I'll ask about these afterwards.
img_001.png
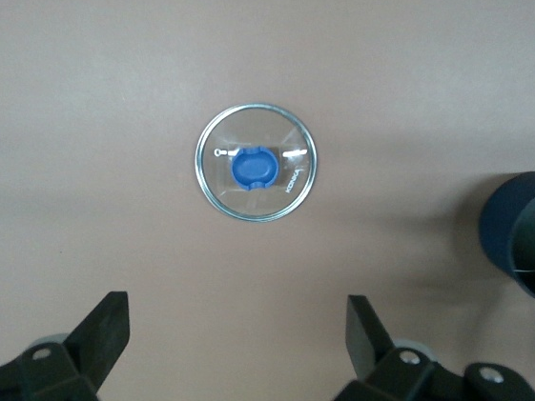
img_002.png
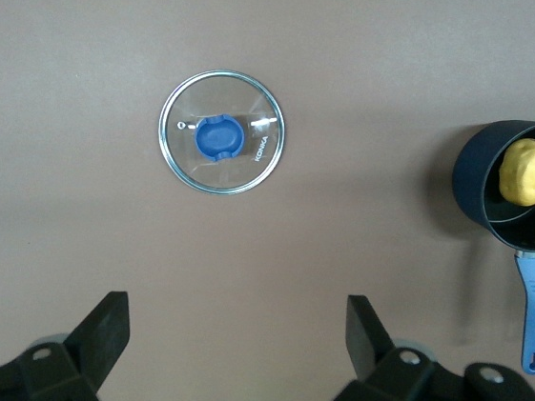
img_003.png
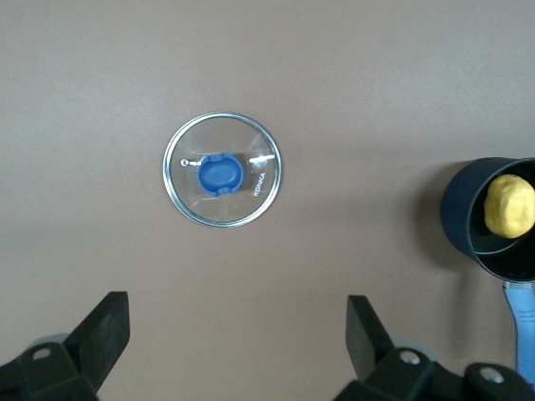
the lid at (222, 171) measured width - 17 cm
